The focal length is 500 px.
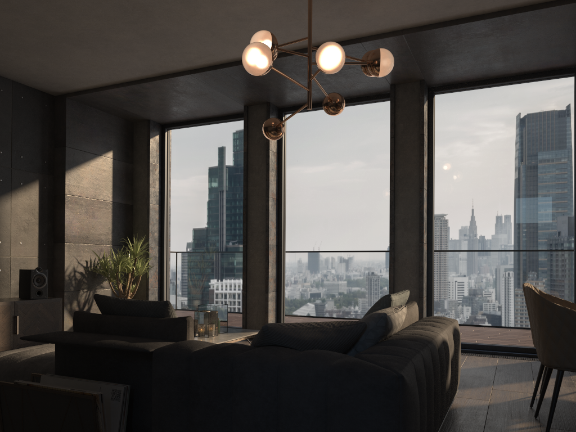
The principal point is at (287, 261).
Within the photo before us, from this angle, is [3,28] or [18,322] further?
[18,322]

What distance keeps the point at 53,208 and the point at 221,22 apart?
3355 mm

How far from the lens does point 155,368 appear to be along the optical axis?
7.20 ft

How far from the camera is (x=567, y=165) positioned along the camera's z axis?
16.9ft

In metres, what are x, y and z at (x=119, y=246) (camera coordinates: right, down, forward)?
(-2.38, -0.22, 7.00)

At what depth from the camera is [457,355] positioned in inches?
126

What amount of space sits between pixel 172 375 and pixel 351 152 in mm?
4586

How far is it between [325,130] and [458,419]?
165 inches

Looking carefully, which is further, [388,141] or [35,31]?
[388,141]

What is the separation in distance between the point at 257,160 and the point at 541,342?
14.4ft

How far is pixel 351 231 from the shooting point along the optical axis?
6.13 m

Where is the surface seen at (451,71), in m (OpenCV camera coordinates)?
(1.74, -2.01, 5.26)

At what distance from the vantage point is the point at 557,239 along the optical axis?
5.19 m

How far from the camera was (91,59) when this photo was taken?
5.13 metres

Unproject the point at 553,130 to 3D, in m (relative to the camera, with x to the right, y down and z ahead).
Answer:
(2.79, -1.38, 5.22)

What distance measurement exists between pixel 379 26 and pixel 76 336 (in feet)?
11.8

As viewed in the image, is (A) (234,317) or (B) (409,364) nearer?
(B) (409,364)

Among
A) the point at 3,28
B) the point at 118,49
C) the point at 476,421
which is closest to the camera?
the point at 476,421

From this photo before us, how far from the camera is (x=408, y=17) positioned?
13.8 feet

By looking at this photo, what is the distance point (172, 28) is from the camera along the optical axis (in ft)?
14.6

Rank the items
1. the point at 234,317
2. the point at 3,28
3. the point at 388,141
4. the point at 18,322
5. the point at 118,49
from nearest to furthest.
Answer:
the point at 3,28, the point at 118,49, the point at 18,322, the point at 388,141, the point at 234,317

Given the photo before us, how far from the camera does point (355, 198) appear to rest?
6.11 m

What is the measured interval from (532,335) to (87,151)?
5620 mm
